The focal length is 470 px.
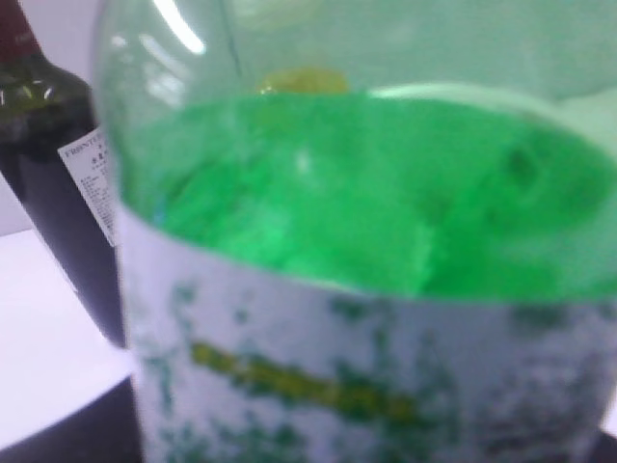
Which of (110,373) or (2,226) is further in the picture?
(2,226)

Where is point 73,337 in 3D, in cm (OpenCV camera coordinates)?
(-13.4, 6.7, 26.9)

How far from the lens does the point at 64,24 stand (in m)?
0.364

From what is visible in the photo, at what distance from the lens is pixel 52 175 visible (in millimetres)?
229

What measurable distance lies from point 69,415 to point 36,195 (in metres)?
0.107

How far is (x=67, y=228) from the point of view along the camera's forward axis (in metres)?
0.244

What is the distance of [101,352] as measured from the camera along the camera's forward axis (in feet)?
0.838

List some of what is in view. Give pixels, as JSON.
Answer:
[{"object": "sprite", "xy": [366, 242]}]

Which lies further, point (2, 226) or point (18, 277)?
point (2, 226)

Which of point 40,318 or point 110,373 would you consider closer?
point 110,373

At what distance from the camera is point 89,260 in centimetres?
25.6

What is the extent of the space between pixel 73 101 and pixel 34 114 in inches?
0.70

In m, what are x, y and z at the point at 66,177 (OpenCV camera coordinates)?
(-0.119, -0.020, 0.231)

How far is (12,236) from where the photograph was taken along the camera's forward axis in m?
0.385

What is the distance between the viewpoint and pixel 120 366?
0.808 feet

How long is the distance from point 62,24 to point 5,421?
282mm

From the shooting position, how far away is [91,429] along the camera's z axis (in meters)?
0.069

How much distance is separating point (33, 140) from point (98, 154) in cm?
2.9
